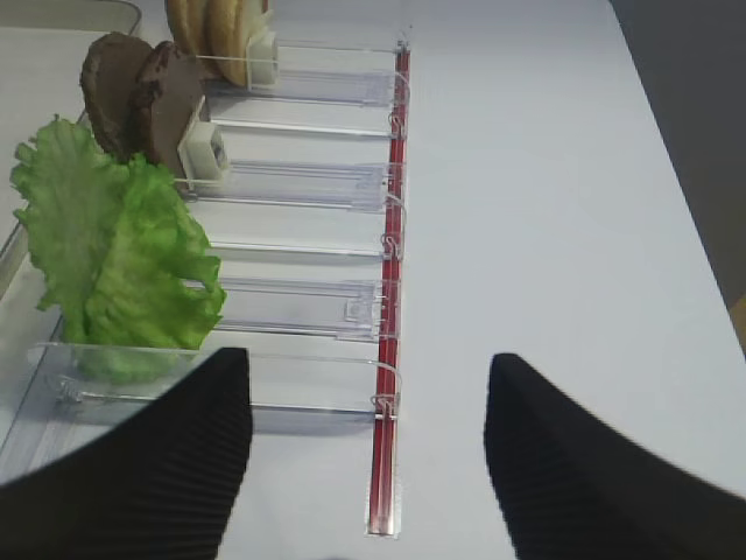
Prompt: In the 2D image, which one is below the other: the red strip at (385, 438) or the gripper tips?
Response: the red strip at (385, 438)

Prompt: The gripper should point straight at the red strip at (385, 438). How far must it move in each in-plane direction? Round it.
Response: right by 0.01 m, down by 0.12 m

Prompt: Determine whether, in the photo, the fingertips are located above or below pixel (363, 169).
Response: below

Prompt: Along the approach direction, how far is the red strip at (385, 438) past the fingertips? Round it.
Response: about 0.14 m

